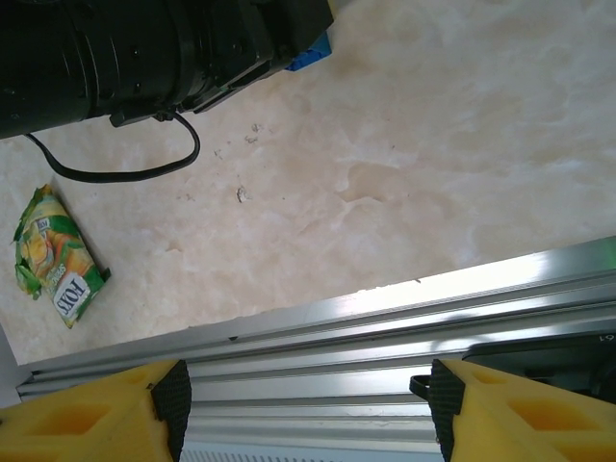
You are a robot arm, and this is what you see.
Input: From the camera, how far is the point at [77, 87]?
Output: The depth is 0.135 m.
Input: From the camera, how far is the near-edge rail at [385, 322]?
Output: The depth is 0.279 m.
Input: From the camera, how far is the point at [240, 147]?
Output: The depth is 0.307 m.
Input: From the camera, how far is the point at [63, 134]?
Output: The depth is 0.431 m.
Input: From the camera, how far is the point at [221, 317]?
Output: The depth is 0.365 m.
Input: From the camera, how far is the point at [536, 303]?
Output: The depth is 0.225 m.
